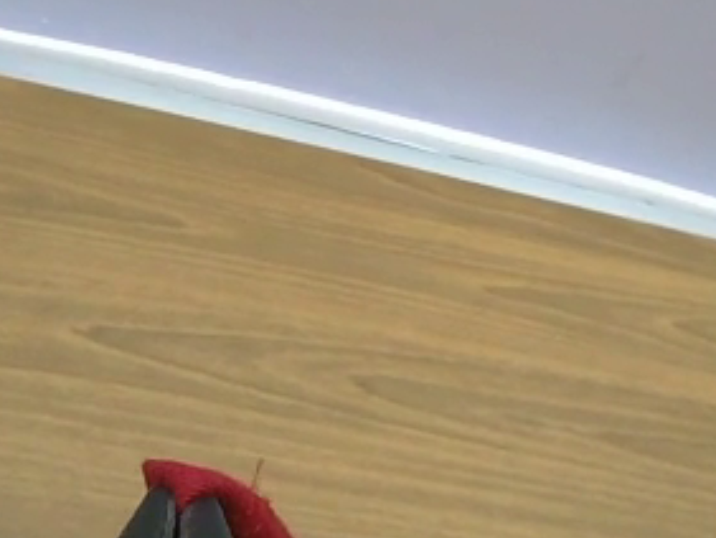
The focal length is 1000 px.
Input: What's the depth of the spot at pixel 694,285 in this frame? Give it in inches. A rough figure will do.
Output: 21 inches
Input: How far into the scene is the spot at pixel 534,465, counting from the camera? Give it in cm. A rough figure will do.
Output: 44 centimeters
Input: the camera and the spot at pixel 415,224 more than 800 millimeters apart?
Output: no
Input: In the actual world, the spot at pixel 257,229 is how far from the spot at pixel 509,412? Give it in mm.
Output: 146 millimeters
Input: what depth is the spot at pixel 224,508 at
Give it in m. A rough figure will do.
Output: 0.14 meters
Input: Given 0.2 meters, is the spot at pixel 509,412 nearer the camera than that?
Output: no
